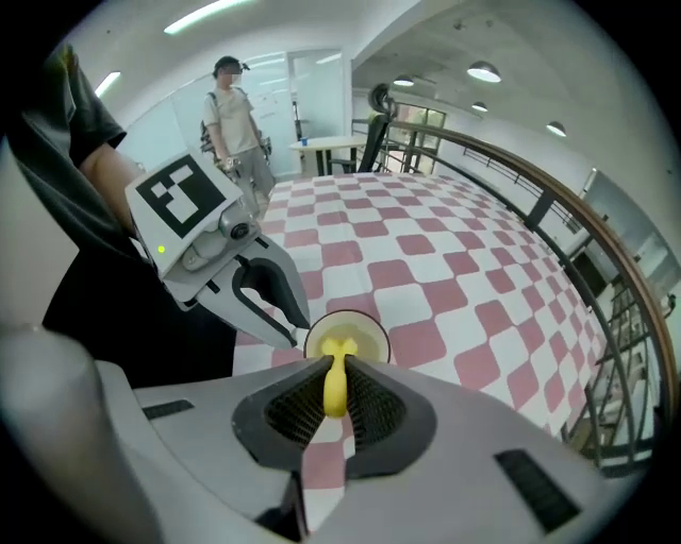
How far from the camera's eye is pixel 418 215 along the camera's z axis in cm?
42.0

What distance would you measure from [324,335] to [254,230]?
0.124 meters

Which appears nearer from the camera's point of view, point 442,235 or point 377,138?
point 442,235

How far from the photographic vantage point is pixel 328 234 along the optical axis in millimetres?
371

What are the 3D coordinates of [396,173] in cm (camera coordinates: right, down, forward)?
(24.7, -46.7, 63.8)

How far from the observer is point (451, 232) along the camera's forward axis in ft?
1.227

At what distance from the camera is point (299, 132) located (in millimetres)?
2389

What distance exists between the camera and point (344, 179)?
59.4cm

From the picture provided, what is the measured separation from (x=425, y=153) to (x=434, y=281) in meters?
1.384

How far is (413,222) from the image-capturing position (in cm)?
39.7

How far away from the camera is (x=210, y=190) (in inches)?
3.76

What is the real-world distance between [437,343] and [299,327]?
0.673 feet

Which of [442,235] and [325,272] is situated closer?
[325,272]

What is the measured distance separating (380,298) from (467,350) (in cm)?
16.9

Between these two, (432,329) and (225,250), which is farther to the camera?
(432,329)

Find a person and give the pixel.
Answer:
[236,116]

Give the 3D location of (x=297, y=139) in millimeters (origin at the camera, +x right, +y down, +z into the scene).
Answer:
(-859, -2601, 2447)

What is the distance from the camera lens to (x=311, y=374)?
8.2 cm
